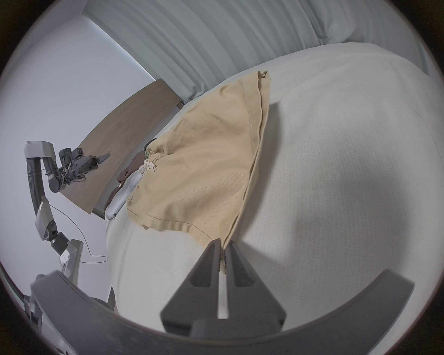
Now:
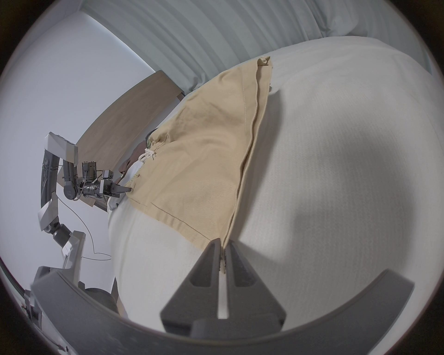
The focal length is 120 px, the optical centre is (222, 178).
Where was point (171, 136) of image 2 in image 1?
[168, 148]
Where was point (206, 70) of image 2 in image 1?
[205, 79]
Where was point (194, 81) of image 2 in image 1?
[194, 89]
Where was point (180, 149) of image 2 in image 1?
[178, 165]
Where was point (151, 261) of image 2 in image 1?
[149, 277]
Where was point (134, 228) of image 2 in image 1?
[131, 242]
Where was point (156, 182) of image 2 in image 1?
[154, 197]
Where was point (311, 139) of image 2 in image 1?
[309, 164]
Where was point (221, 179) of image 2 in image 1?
[217, 203]
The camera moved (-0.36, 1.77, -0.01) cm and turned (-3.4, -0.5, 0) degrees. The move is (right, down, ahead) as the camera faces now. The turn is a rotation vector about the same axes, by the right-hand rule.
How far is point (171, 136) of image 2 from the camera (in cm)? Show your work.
Match in image 1: (168, 148)
Lens distortion: small
Without the rotation = (168, 148) rotated by (3.4, 0.5, 0) degrees = (168, 140)
Shift in y = 140 - 136 = 4 px, too small to triangulate
Estimated depth ≈ 25.8 cm
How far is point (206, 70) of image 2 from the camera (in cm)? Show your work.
Match in image 1: (205, 79)
Lens distortion: too large to triangulate
Estimated depth ≈ 94.2 cm
